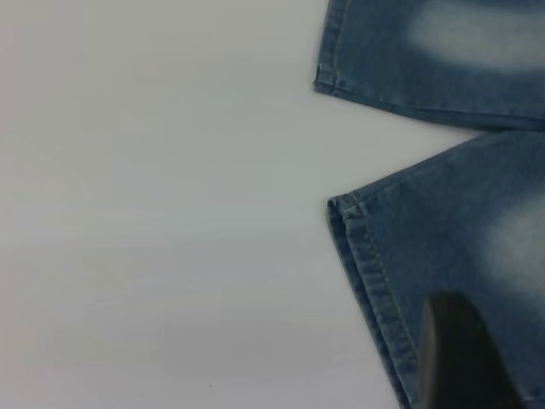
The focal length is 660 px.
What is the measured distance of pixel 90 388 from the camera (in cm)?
43.4

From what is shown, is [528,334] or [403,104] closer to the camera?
[528,334]

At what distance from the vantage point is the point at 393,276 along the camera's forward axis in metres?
0.477

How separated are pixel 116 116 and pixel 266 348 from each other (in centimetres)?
24.2

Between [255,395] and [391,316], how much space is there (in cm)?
10.8

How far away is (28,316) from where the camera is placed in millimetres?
461

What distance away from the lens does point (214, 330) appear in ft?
1.498

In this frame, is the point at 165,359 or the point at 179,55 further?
the point at 179,55

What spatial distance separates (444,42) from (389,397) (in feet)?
1.141

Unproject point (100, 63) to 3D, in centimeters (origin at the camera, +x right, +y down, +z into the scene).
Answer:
(-15.4, -12.6, 59.5)

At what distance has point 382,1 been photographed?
64.7cm

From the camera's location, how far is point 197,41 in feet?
2.016

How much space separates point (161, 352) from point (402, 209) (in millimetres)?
207

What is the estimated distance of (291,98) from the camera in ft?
1.894

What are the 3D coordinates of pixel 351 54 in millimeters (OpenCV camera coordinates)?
(73, -140, 606)

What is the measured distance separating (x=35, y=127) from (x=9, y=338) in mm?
185

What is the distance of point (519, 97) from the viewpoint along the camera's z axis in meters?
0.566

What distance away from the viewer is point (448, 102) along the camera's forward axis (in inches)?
22.34

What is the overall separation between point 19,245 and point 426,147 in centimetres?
32.8

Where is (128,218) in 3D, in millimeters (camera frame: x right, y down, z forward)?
(-110, 11, 506)

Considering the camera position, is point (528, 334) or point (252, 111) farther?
point (252, 111)
